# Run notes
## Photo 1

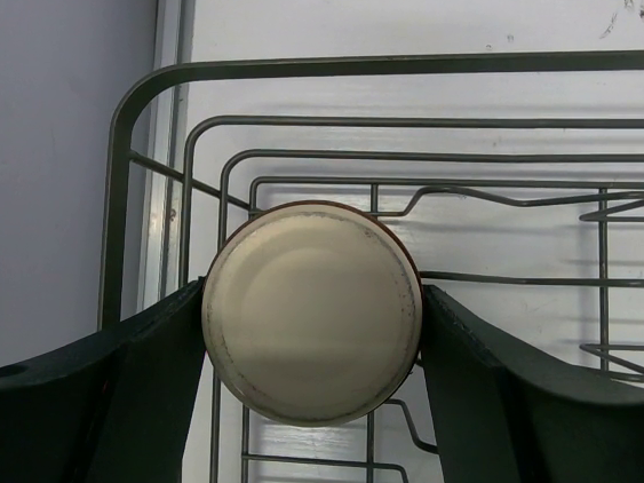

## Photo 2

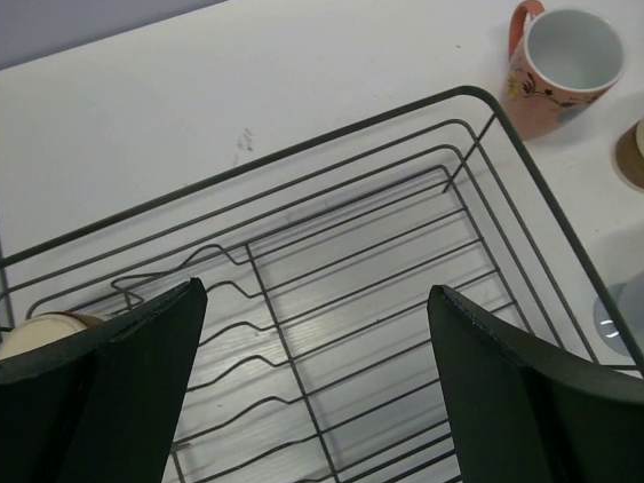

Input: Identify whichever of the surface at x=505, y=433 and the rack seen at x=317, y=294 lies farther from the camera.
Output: The rack seen at x=317, y=294.
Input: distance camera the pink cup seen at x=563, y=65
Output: 0.390 m.
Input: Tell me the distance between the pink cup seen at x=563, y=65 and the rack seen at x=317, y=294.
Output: 0.299 m.
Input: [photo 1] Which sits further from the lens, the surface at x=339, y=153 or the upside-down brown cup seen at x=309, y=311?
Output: The surface at x=339, y=153.
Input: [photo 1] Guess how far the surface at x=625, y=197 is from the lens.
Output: 0.230 m.
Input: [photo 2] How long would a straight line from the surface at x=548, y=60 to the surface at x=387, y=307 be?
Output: 0.263 m.
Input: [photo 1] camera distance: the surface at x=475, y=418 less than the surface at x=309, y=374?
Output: Yes.
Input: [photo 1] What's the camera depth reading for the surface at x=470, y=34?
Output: 0.242 m.
